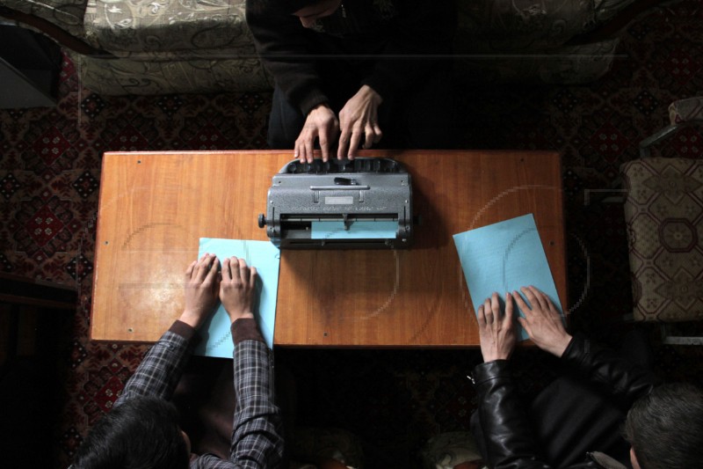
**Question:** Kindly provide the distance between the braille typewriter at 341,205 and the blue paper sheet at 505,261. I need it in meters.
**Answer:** About 0.450 m.

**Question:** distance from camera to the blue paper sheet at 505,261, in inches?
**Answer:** 65.9 in from the camera.

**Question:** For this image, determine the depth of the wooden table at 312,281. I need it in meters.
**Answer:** That's 1.680 m.

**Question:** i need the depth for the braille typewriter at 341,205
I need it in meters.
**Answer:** The depth is 1.563 m.

